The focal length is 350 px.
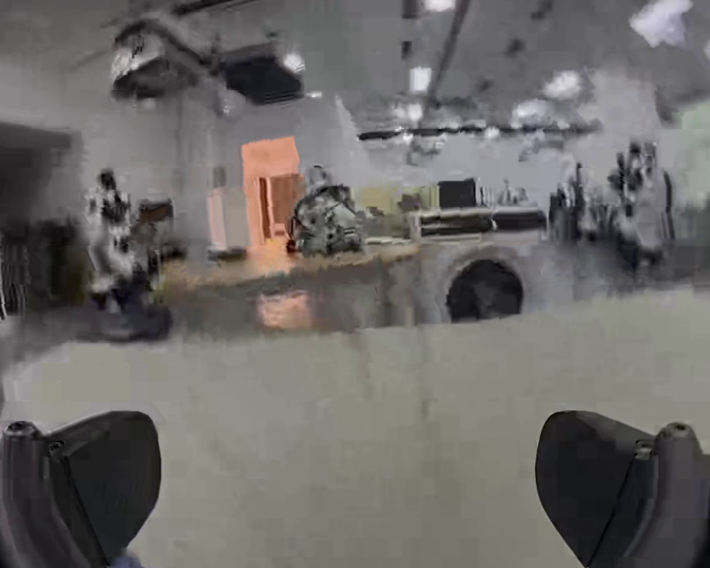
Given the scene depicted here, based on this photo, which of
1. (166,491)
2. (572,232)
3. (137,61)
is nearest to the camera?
(166,491)

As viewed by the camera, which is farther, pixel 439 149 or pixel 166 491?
pixel 439 149

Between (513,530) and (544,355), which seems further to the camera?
(544,355)

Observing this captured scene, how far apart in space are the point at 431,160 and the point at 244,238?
4.497 meters

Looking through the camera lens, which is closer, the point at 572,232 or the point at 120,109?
the point at 120,109

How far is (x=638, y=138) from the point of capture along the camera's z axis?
4627mm

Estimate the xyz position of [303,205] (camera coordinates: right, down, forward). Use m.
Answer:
(-0.195, -0.294, 1.274)

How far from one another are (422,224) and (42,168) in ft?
18.804

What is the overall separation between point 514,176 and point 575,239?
2.177 m

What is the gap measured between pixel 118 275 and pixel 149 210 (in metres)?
1.913

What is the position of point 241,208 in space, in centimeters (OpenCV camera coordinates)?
(-219.8, -143.9, 633.4)

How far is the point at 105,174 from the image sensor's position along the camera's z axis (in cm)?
292.7

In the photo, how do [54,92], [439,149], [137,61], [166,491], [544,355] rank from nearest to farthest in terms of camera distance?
[166,491]
[544,355]
[54,92]
[137,61]
[439,149]

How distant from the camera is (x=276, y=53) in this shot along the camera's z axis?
4.391 metres

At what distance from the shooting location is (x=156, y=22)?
2.813m

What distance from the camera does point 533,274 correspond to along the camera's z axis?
1402 millimetres

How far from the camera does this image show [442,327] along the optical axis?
90.2 centimetres

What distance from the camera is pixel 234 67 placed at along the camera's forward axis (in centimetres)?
445.7

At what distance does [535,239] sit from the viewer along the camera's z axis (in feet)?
4.462

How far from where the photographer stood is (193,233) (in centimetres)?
568.8

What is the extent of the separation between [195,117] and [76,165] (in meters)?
2.464

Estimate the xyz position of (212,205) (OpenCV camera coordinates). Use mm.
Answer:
(-2592, -1382, 5811)

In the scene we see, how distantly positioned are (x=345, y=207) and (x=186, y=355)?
78.4cm
